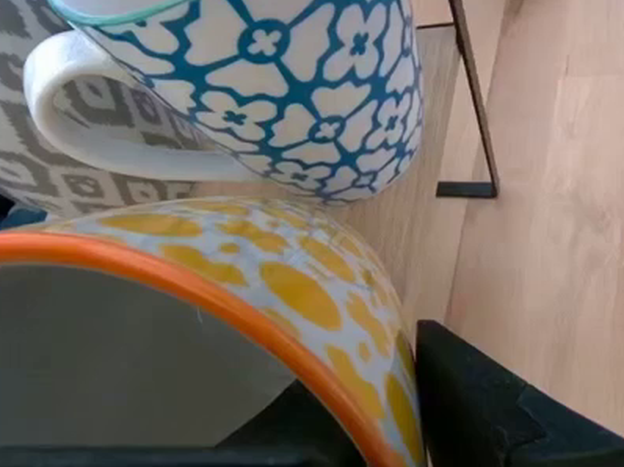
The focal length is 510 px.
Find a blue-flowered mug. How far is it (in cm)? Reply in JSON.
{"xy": [270, 47], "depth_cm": 11.4}
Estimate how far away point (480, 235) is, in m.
0.33
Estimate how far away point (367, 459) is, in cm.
6.8
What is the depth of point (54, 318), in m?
0.11
